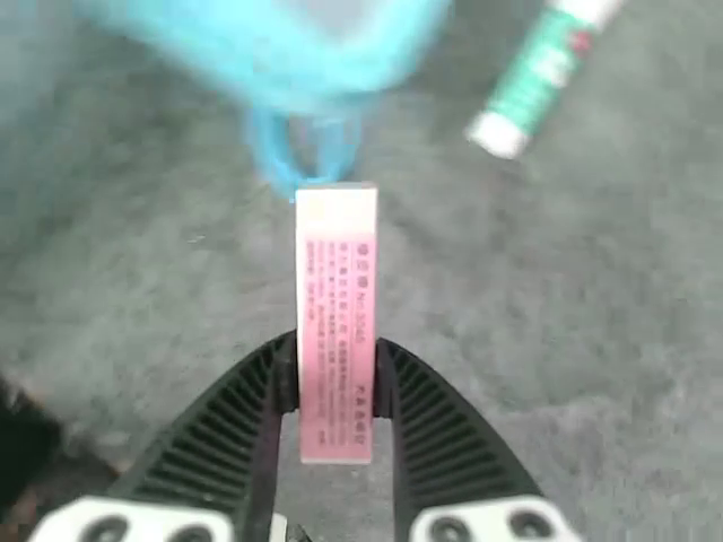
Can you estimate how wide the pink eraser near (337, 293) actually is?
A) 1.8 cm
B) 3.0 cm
A
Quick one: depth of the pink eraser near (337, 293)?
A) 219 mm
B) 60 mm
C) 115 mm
C
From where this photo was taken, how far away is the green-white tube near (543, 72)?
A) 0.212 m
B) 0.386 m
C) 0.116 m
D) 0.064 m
A
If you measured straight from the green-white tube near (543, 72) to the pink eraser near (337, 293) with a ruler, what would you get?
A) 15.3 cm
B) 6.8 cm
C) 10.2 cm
A
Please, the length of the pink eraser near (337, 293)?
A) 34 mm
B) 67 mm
B
